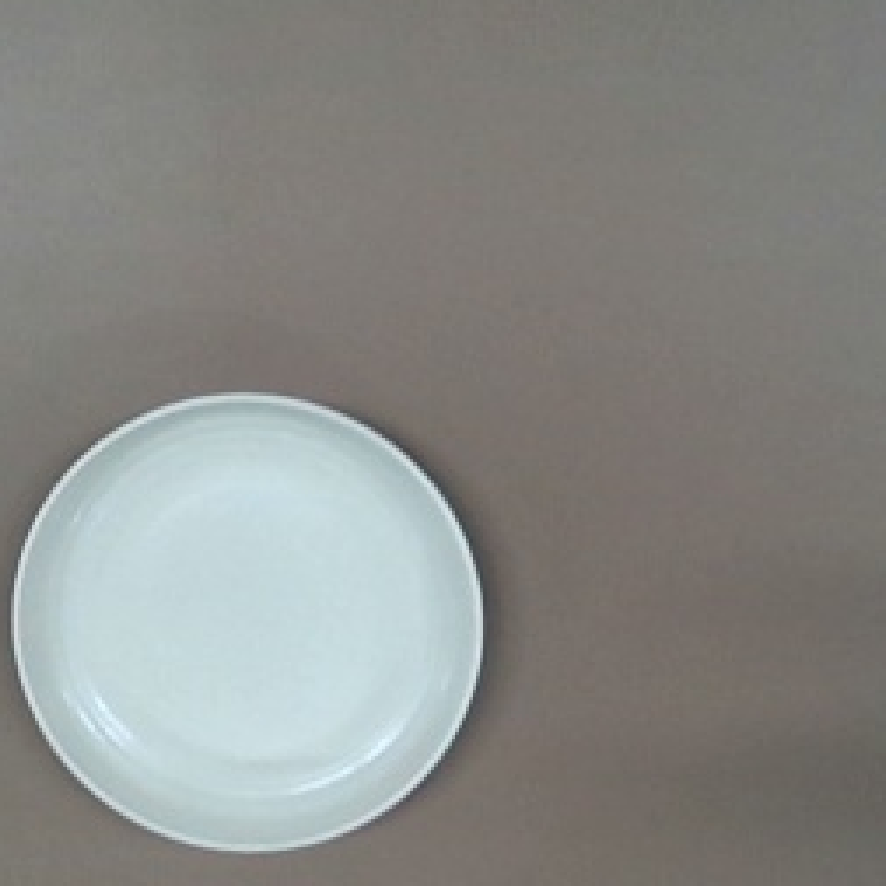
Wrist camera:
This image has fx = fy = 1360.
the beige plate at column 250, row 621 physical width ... 20cm.
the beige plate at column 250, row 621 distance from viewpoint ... 59cm.
